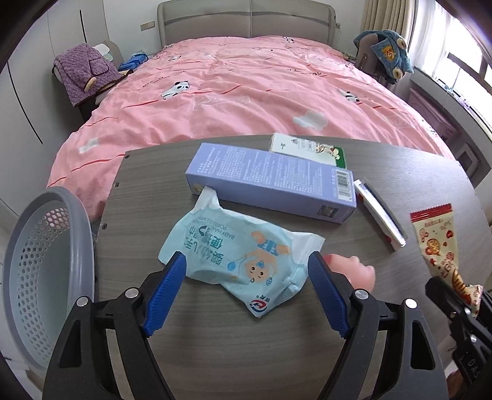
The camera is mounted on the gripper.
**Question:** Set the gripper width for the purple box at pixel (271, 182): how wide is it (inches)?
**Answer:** 2.0

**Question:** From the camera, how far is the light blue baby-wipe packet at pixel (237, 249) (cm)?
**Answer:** 12.4

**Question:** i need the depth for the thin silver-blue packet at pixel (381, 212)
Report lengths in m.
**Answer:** 0.154

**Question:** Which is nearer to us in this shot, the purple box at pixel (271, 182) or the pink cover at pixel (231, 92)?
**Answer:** purple box

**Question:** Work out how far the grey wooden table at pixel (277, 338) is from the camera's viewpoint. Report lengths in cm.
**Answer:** 11.7

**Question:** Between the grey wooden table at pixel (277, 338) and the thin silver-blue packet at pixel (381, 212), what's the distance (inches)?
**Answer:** 5.9

